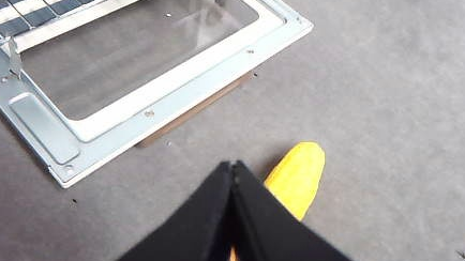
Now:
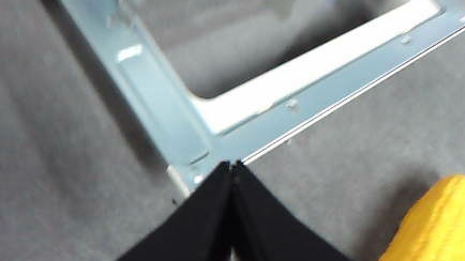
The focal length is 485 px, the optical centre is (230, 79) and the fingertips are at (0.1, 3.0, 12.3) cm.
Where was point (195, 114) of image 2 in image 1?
[70, 131]
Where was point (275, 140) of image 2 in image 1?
[134, 139]
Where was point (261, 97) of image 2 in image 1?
[125, 111]
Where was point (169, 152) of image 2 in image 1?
[48, 158]
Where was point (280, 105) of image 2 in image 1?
[138, 114]
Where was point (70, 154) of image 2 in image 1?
out of view
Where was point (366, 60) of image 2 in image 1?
[216, 71]
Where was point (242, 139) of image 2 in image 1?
[107, 141]
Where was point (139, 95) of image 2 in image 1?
[26, 125]
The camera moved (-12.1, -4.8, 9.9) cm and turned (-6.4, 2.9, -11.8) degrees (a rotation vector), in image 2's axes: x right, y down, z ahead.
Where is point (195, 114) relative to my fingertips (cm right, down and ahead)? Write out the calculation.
Same point in image 1: (70, 131)
Lens distortion: small
Without the rotation = (70, 131) rotated by (6.4, -2.9, 11.8) degrees = (41, 41)
Parallax in x = 41 - 195 = -154 px
Pixels from centre = 41 - 230 = -189 px
Depth = (focal length * move right - pixels from centre * move ahead) / parallax = (485 * (-12.1) - (-189) * 9.9) / (-154) = (-5868.5 - (-1871.1)) / (-154) = -3997.4 / (-154) = 26.0 cm
Right of the camera = (x - centre x) * depth / focal length = (195 - 230) * 26.0 / 485 = -1.9 cm
Down from the camera = (y - centre y) * depth / focal length = (114 - 79) * 26.0 / 485 = 1.9 cm
From the fingertips = (right, down, depth) - fingertips = (-1.9, 1.9, 26.0) - (0.1, 3.0, 12.3) = (-2.0, -1.1, 13.7) cm
Between the fingers? no
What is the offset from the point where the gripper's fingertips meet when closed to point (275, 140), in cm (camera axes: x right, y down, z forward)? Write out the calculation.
Same point in image 1: (134, 139)
Lens distortion: small
Without the rotation = (134, 139) rotated by (6.4, -2.9, 11.8) degrees = (104, 62)
Parallax in x = 104 - 275 = -171 px
Pixels from centre = 104 - 230 = -126 px
Depth = (focal length * move right - pixels from centre * move ahead) / parallax = (485 * (-12.1) - (-126) * 9.9) / (-171) = (-5868.5 - (-1247.4)) / (-171) = -4621.1 / (-171) = 27.0 cm
Right of the camera = (x - centre x) * depth / focal length = (275 - 230) * 27.0 / 485 = 2.5 cm
Down from the camera = (y - centre y) * depth / focal length = (140 - 79) * 27.0 / 485 = 3.4 cm
From the fingertips = (right, down, depth) - fingertips = (2.5, 3.4, 27.0) - (0.1, 3.0, 12.3) = (2.4, 0.4, 14.7) cm
Between the fingers? no
